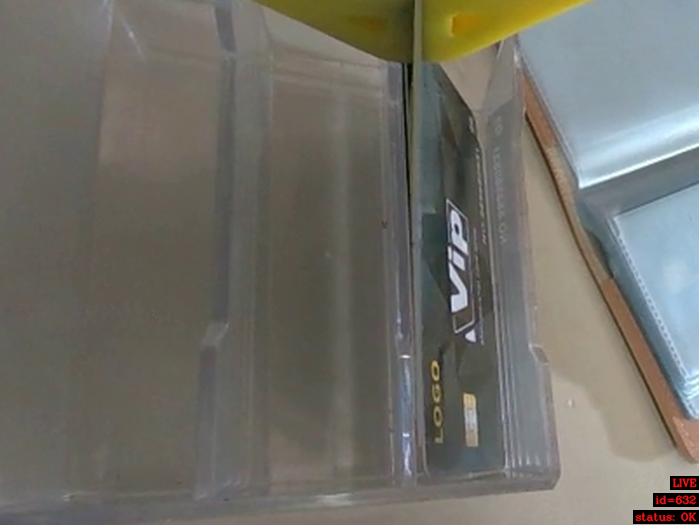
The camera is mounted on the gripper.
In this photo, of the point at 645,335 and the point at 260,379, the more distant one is the point at 645,335.
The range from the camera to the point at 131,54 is 17 cm.
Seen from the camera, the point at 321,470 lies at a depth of 15 cm.
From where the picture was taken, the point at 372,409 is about 16 cm away.
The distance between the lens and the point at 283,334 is 16 cm.
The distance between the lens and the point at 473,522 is 16 cm.
